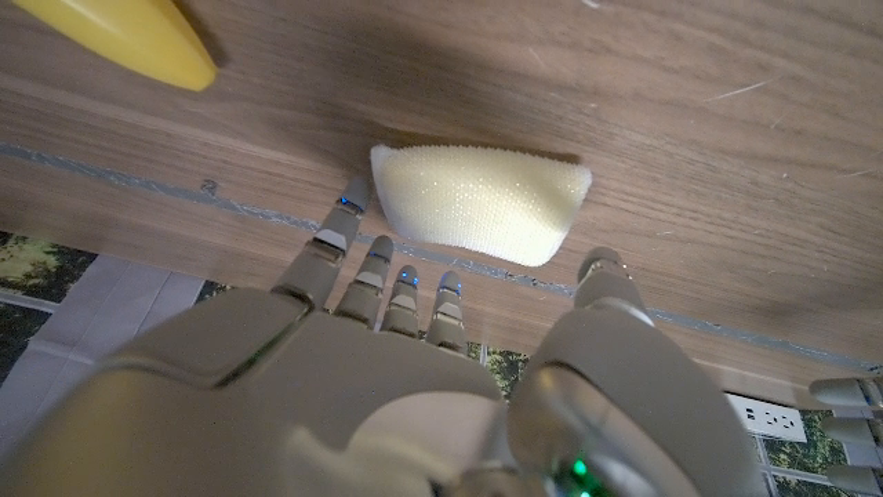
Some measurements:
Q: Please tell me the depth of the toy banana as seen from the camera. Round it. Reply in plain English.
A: The range from the camera to the toy banana is 4 inches.
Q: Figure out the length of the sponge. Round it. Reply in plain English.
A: Tip to tip, the sponge measures about 4 inches.
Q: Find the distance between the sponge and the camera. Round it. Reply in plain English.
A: The sponge has a depth from the camera of 6 inches.
